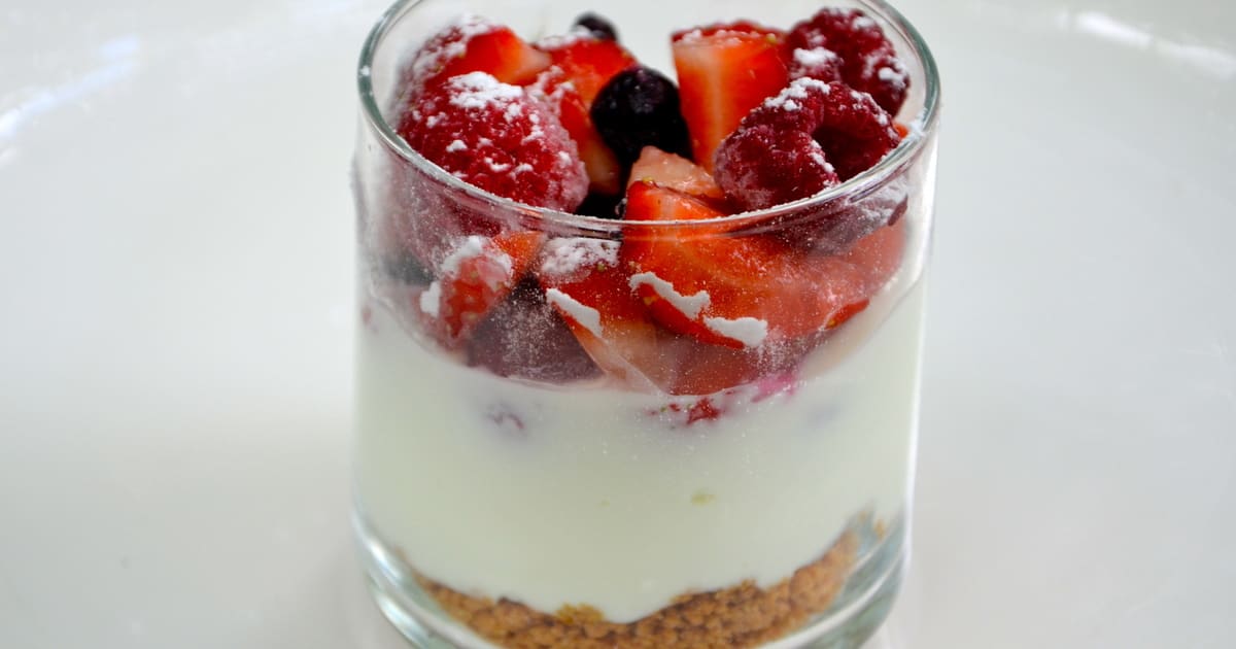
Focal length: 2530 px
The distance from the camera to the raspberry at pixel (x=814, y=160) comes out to 29.4 centimeters.
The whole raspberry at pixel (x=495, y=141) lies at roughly 30.1 centimeters from the camera.
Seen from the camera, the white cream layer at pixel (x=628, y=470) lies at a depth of 30.4 centimeters.
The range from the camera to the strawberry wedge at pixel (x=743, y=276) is 28.8 centimeters.
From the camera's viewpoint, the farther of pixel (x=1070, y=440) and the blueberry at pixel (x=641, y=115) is pixel (x=1070, y=440).
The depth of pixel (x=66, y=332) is 39.4 centimeters.
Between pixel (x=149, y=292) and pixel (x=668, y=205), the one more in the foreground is pixel (x=668, y=205).
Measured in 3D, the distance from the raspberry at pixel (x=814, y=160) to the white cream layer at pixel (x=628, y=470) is 4.4 centimeters.
